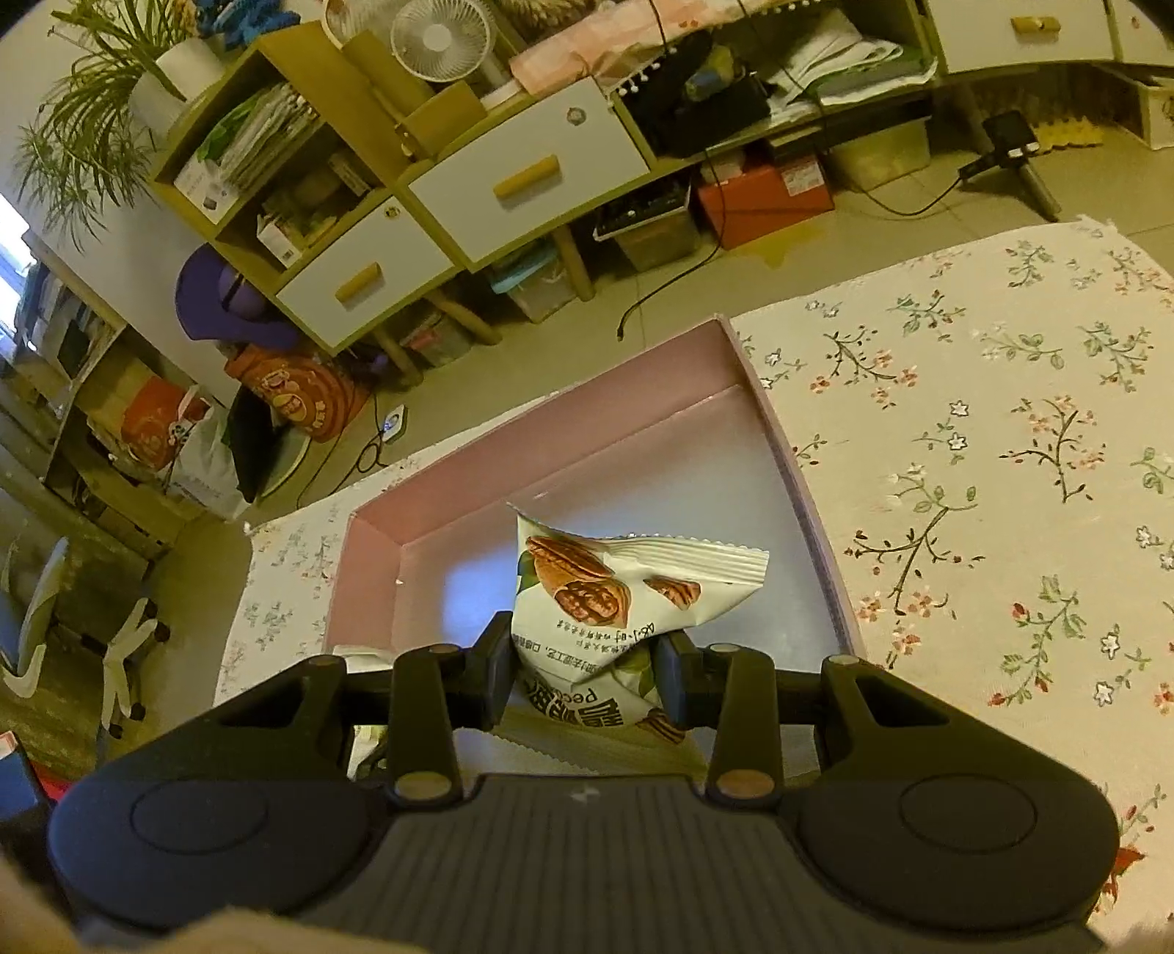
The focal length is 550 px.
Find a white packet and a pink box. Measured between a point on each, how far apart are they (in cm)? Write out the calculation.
White packet: pixel (588, 601), depth ≈ 12.4 cm
Pink box: pixel (674, 442), depth ≈ 27.3 cm
Difference across the image ≈ 6.9 cm
Depth difference = 27.3 - 12.4 = 14.9 cm
Total distance = √(difference across the image² + depth difference²) = √(6.9² + 14.9²) = 16.4 cm
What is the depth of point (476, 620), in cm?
28.4
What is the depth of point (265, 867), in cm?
3.7
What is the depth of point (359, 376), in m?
1.275
